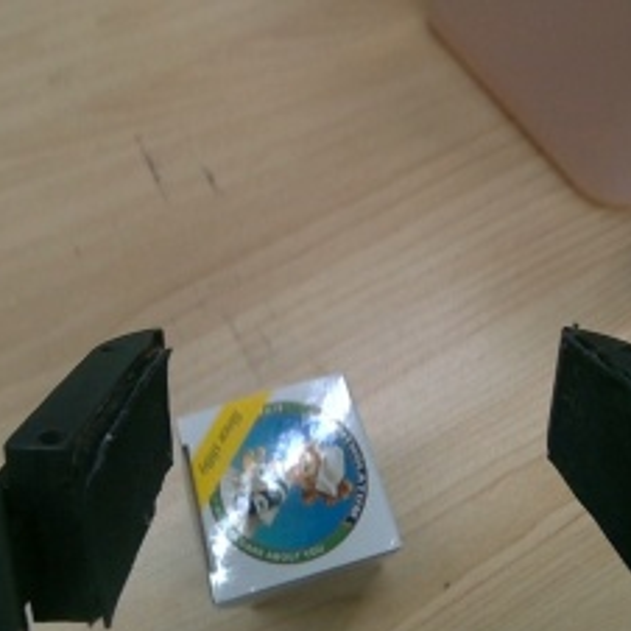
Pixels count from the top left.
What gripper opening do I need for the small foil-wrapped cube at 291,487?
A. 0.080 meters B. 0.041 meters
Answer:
B
